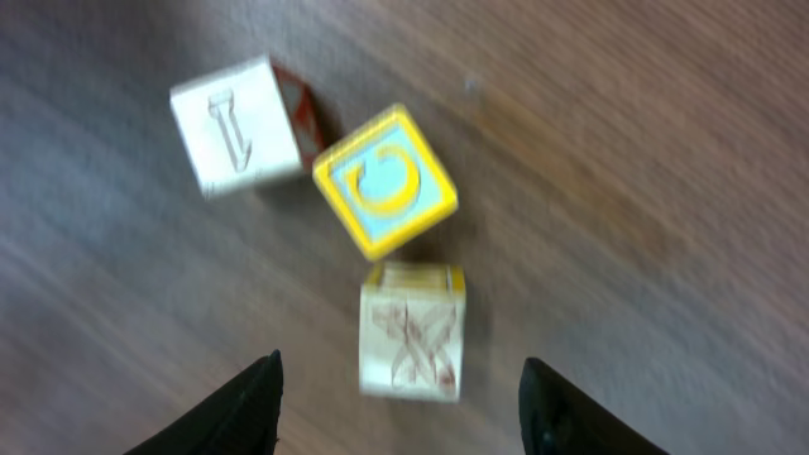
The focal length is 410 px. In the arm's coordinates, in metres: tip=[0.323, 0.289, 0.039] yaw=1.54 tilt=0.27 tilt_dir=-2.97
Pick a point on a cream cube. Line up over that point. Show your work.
Cream cube: at (413, 292)
Where the gripper would land: (404, 342)
Offset right in the image ~ 0.003 m
Offset up in the image ~ 0.014 m
Image right, in the arm's axes = (cos(yaw), sin(yaw)) = (cos(1.54), sin(1.54)) = (0.031, 1.000)
Image up, in the arm's axes = (-sin(yaw), cos(yaw)) = (-1.000, 0.031)
Move = offset right * image right + offset up * image up = 0.003 * (0.031, 1.000) + 0.014 * (-1.000, 0.031) = (-0.014, 0.003) m
Goal = tip + move = (0.323, 0.289) + (-0.014, 0.003) = (0.309, 0.292) m
Length of the move = sqrt((-0.014)**2 + 0.003**2) = 0.014 m
Already lined up (within 0.02 m)? 0.014 < 0.02, so yes
